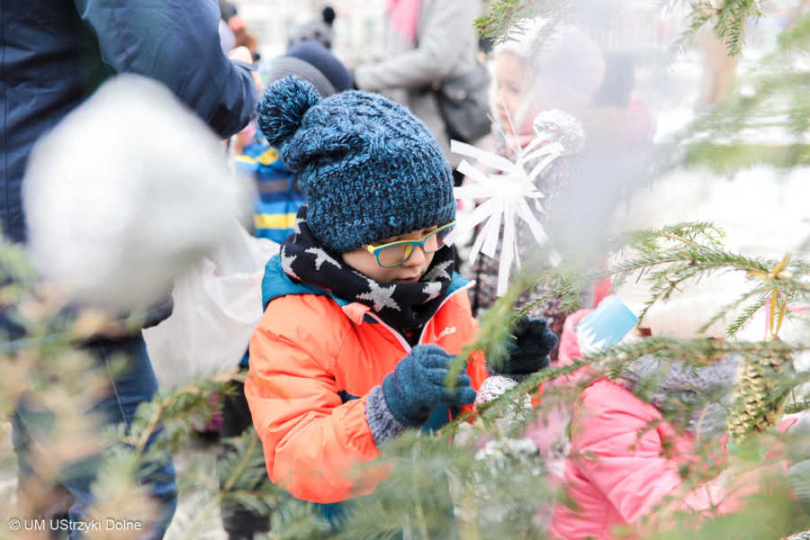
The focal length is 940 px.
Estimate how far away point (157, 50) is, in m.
1.132
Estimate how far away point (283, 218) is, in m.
1.888
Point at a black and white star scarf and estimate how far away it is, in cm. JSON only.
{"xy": [360, 284], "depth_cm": 117.0}
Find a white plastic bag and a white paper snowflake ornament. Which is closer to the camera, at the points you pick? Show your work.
White plastic bag: pixel (211, 313), depth ≈ 161.0 cm
White paper snowflake ornament: pixel (511, 189), depth ≈ 110.4 cm
Comparison: 110.4 < 161.0
Answer: white paper snowflake ornament
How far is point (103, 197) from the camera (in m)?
0.726
